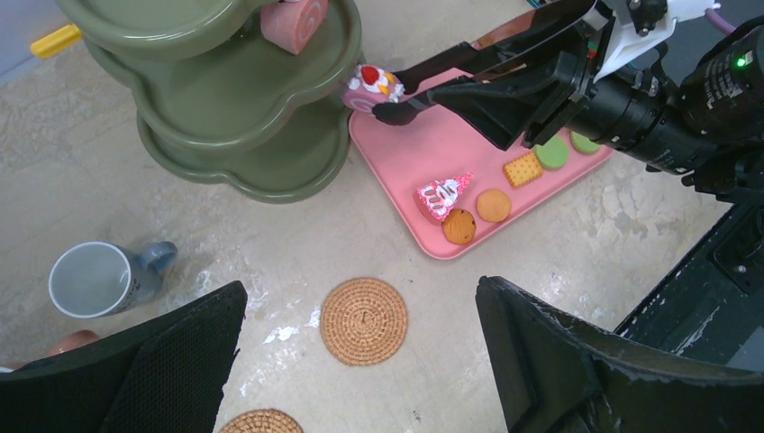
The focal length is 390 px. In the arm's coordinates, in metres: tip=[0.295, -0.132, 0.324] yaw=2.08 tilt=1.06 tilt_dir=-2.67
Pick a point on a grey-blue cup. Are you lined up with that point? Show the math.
Grey-blue cup: pixel (99, 280)
Spot straight below the gripper: (359, 302)
Error right in the picture: about -0.261 m
Error up in the picture: about 0.019 m
Picture right, in the arm's axes = (cos(yaw), sin(yaw)) = (cos(2.08), sin(2.08)) = (-0.487, 0.873)
Picture up, in the arm's axes = (-sin(yaw), cos(yaw)) = (-0.873, -0.487)
Move = error right * picture right + error up * picture up = -0.261 * (-0.487, 0.873) + 0.019 * (-0.873, -0.487) = (0.111, -0.237) m
Target = tip + move = (0.295, -0.132) + (0.111, -0.237) = (0.406, -0.369) m
Distance to move = sqrt(0.111^2 + (-0.237)^2) = 0.262 m
Lined up (within 0.02 m)? 0.262 >= 0.02, so no
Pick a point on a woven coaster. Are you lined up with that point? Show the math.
Woven coaster: pixel (363, 320)
Spot straight below the gripper: (359, 302)
Error right in the picture: about 0.005 m
Error up in the picture: about -0.020 m
Picture right, in the arm's axes = (cos(yaw), sin(yaw)) = (cos(2.08), sin(2.08)) = (-0.487, 0.873)
Picture up, in the arm's axes = (-sin(yaw), cos(yaw)) = (-0.873, -0.487)
Move = error right * picture right + error up * picture up = 0.005 * (-0.487, 0.873) + (-0.020) * (-0.873, -0.487) = (0.015, 0.014) m
Target = tip + move = (0.295, -0.132) + (0.015, 0.014) = (0.310, -0.118) m
Distance to move = sqrt(0.015^2 + 0.014^2) = 0.021 m
Lined up (within 0.02 m)? 0.021 >= 0.02, so no
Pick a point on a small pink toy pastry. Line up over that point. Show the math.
Small pink toy pastry: pixel (365, 83)
Spot straight below the gripper: (359, 302)
Error right in the picture: about 0.000 m
Error up in the picture: about 0.201 m
Picture right, in the arm's axes = (cos(yaw), sin(yaw)) = (cos(2.08), sin(2.08)) = (-0.487, 0.873)
Picture up, in the arm's axes = (-sin(yaw), cos(yaw)) = (-0.873, -0.487)
Move = error right * picture right + error up * picture up = 0.000 * (-0.487, 0.873) + 0.201 * (-0.873, -0.487) = (-0.175, -0.098) m
Target = tip + move = (0.295, -0.132) + (-0.175, -0.098) = (0.120, -0.230) m
Distance to move = sqrt((-0.175)^2 + (-0.098)^2) = 0.201 m
Lined up before the move (within 0.02 m)? 0.201 >= 0.02, so no
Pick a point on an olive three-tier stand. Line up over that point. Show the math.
Olive three-tier stand: pixel (207, 95)
Spot straight below the gripper: (359, 302)
Error right in the picture: about -0.141 m
Error up in the picture: about 0.177 m
Picture right, in the arm's axes = (cos(yaw), sin(yaw)) = (cos(2.08), sin(2.08)) = (-0.487, 0.873)
Picture up, in the arm's axes = (-sin(yaw), cos(yaw)) = (-0.873, -0.487)
Move = error right * picture right + error up * picture up = -0.141 * (-0.487, 0.873) + 0.177 * (-0.873, -0.487) = (-0.086, -0.209) m
Target = tip + move = (0.295, -0.132) + (-0.086, -0.209) = (0.209, -0.341) m
Distance to move = sqrt((-0.086)^2 + (-0.209)^2) = 0.226 m
Lined up before the move (within 0.02 m)? 0.226 >= 0.02, so no
